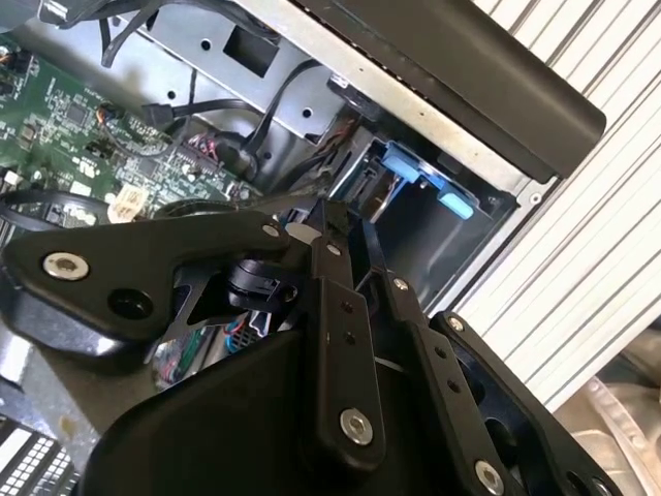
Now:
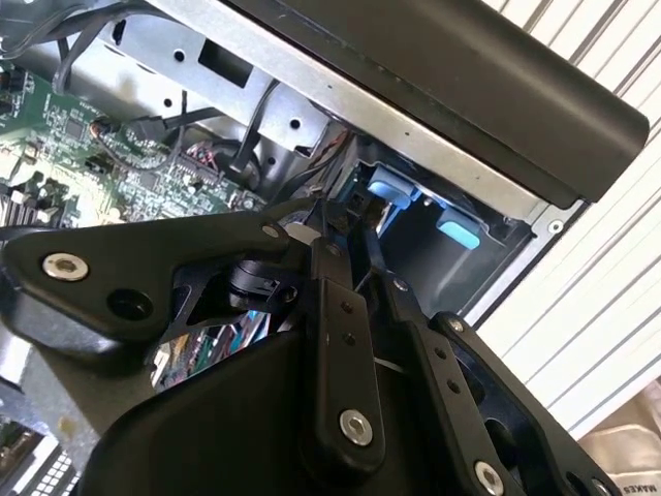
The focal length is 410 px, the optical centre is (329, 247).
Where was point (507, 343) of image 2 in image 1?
hidden
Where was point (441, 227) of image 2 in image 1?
[441, 199]
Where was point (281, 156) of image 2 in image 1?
[277, 152]
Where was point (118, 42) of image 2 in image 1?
[149, 29]
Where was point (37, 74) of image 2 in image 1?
[44, 58]
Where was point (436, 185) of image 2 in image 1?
[440, 161]
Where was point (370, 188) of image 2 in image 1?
[384, 162]
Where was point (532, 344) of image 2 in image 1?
[496, 336]
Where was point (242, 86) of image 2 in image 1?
[261, 76]
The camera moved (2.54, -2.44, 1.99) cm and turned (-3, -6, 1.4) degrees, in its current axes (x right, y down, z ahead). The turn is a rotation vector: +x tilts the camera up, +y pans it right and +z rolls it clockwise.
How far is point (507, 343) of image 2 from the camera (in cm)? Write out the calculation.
Match in image 1: hidden, so can't triangulate
Estimated depth: about 36.5 cm
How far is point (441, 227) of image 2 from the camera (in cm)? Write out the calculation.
Match in image 1: (441, 199)
Lens distortion: small
With the camera's turn undone = (441, 199) rotated by (3, 6, -1.4) degrees = (488, 172)
Disparity in y = 172 - 227 = -55 px
Pixels from centre = 172 - 247 = -75 px
Depth = (focal length * move down - pixels from centre * move ahead) / disparity = (410 * (-2.44) - (-75) * 1.99) / (-55) = (-1000.4 - (-149.25)) / (-55) = -851.15 / (-55) = 15.5 cm
